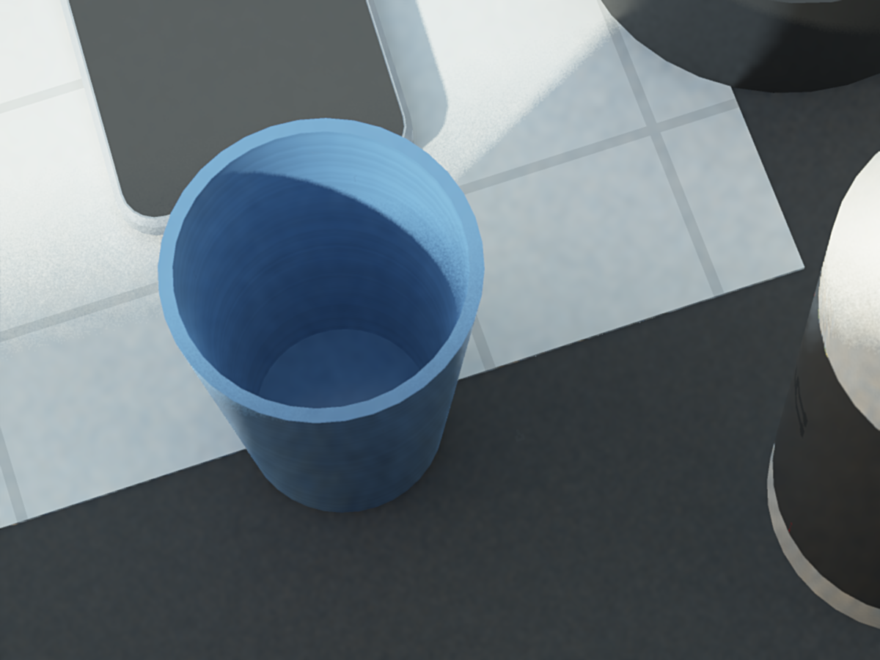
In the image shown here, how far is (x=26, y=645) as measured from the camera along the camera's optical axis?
2.205 ft

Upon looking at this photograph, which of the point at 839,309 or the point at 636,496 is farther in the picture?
the point at 636,496

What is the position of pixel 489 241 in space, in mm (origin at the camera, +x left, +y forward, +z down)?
(-12, 703, -21)

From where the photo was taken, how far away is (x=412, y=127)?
0.714 metres

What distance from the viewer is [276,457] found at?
634 mm

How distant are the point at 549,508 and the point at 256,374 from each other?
7.4 cm

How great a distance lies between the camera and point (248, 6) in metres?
0.717

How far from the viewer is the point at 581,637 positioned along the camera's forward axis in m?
0.670

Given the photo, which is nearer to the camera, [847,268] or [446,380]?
[847,268]

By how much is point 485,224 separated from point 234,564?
0.101 m

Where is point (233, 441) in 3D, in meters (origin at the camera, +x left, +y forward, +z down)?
(0.048, 0.687, 0.026)

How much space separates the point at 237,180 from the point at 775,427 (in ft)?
0.488

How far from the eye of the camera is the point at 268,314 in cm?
67.0

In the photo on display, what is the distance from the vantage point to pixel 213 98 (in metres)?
0.708

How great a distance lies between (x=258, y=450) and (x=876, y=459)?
139 mm

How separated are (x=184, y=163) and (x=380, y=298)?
0.064 metres

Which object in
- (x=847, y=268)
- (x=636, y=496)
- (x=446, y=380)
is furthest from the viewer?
(x=636, y=496)

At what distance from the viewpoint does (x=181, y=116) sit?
2.319 ft

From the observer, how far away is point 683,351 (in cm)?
69.4

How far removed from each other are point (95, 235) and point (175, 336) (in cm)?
11.6

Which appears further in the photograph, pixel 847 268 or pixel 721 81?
pixel 721 81

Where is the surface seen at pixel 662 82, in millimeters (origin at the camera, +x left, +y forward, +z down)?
(-54, 717, -60)

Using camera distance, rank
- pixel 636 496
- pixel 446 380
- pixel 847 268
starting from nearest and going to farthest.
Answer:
pixel 847 268 < pixel 446 380 < pixel 636 496
